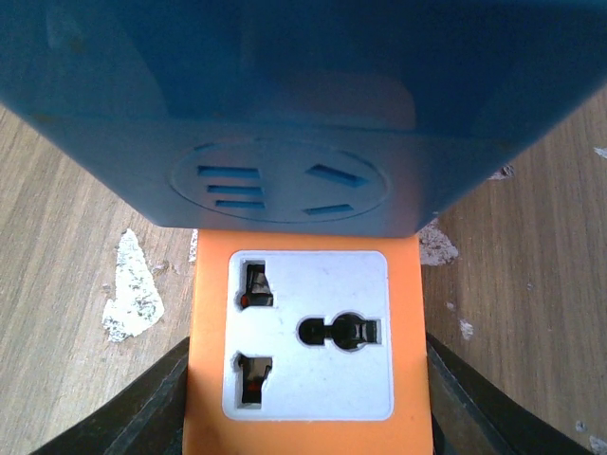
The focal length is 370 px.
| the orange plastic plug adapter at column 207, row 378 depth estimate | 7.4 centimeters. |
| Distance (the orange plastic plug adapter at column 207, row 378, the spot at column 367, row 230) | 4.4 centimeters. |
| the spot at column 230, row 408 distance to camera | 7.3 centimeters. |
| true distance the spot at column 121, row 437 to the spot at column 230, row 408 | 2.0 centimeters. |
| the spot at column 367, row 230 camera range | 7.6 centimeters. |
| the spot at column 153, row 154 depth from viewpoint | 5.1 centimeters. |
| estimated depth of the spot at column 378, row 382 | 7.4 centimeters. |
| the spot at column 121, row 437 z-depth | 6.0 centimeters. |
